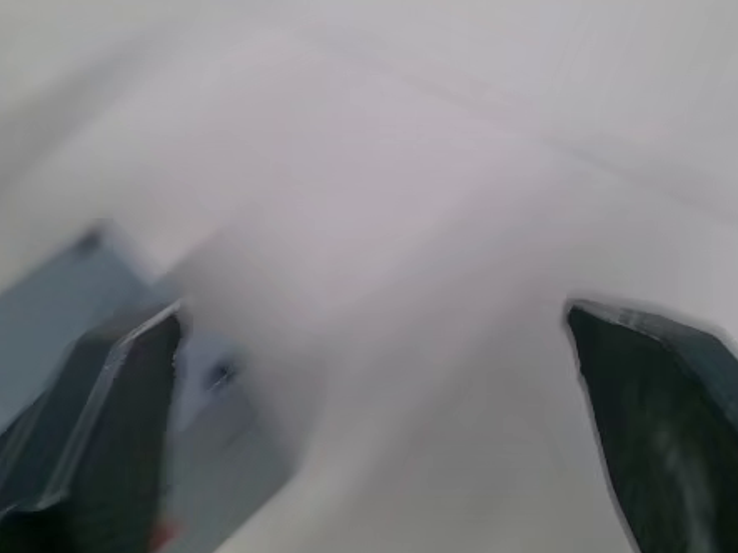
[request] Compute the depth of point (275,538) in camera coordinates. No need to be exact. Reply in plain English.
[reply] Estimated at 172 mm.
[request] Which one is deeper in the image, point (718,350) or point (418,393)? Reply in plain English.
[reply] That's point (418,393).
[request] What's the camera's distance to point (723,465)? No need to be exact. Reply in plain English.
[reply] Somewhere near 66 mm.
